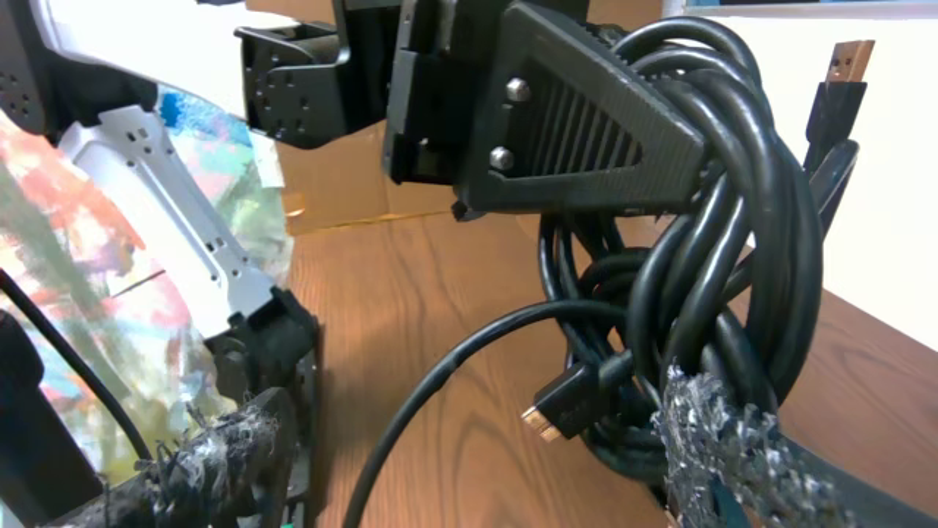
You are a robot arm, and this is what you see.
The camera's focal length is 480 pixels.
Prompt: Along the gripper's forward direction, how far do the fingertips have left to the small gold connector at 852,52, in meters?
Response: 0.092 m

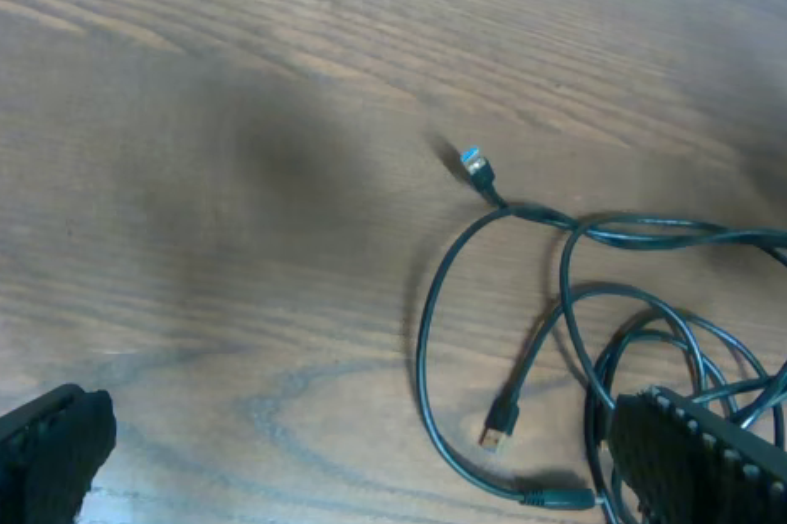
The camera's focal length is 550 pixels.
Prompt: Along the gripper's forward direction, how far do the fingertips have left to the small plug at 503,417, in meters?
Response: 0.181 m

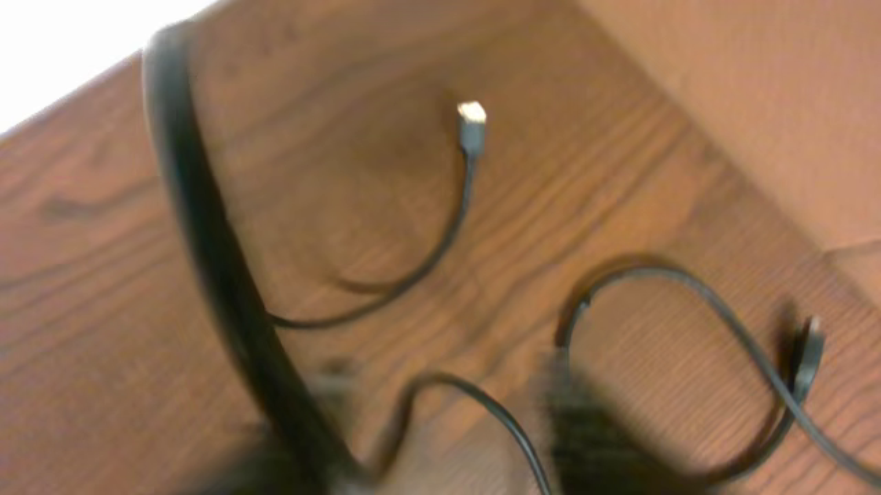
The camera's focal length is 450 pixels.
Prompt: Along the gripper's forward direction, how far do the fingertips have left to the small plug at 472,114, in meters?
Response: 0.243 m

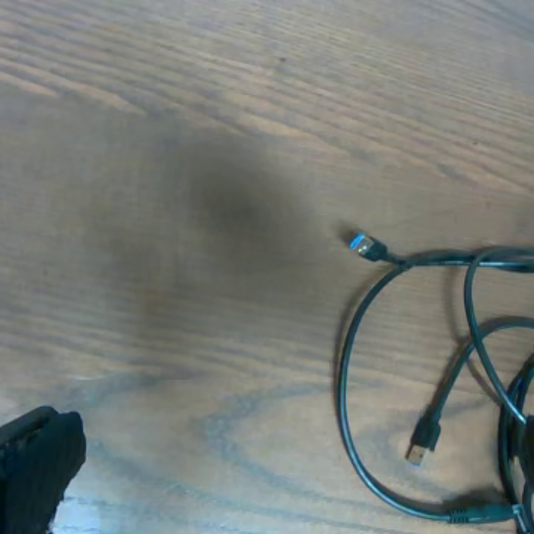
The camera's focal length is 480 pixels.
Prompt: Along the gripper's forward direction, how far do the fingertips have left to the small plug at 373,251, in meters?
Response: 0.270 m

